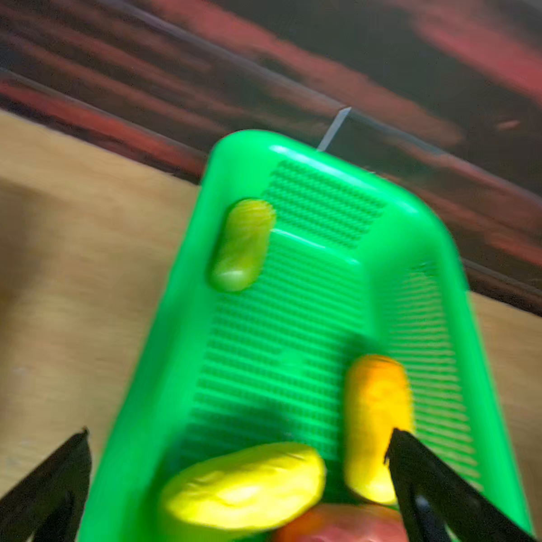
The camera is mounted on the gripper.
**Should I advise someone starting from the orange-yellow mango at (377, 422) to search to the right in the image for the yellow mango at (240, 488)?**
no

**Which way should the gripper move sideways to bump into the orange-yellow mango at (377, 422), left or right, from the camera's view?**
right

